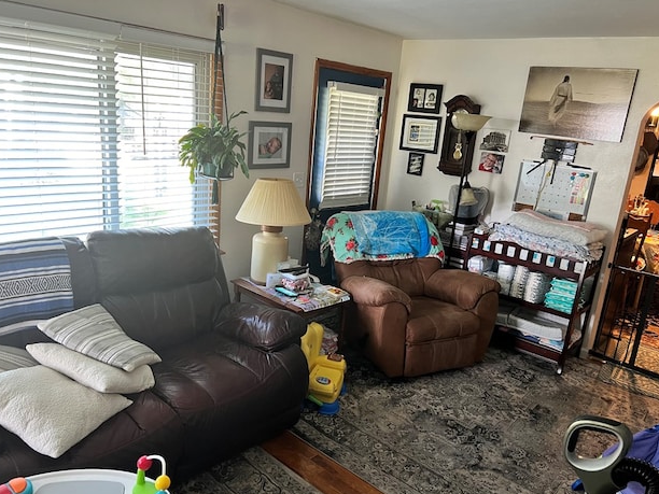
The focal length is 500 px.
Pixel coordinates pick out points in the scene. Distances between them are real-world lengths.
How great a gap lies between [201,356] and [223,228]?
1176mm

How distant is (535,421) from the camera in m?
2.98

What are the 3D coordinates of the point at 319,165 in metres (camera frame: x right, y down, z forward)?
(-0.08, -0.67, 4.10)

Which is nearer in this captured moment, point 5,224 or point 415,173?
point 5,224

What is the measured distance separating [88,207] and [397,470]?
7.10ft

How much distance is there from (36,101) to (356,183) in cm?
267

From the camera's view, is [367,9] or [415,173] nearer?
[367,9]

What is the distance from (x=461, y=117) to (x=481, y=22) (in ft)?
2.28

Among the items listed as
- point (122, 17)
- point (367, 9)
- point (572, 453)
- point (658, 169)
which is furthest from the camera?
point (658, 169)

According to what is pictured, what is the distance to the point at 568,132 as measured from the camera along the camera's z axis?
12.4 feet

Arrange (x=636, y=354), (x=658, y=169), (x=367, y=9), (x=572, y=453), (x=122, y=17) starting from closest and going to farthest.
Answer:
(x=572, y=453), (x=122, y=17), (x=367, y=9), (x=636, y=354), (x=658, y=169)

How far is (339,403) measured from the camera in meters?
3.01

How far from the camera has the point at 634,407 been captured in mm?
3225

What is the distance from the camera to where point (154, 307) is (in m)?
2.63

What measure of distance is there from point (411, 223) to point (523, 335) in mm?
1226

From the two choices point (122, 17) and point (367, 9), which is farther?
point (367, 9)

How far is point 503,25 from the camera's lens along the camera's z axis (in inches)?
136

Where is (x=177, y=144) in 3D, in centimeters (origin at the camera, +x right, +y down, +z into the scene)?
(-95, -64, 312)

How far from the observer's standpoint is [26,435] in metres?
1.74

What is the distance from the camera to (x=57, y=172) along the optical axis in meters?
2.62

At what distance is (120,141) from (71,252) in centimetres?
76

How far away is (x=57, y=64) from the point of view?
249 centimetres

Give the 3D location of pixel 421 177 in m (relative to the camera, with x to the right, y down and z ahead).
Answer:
(0.85, -0.64, 4.58)
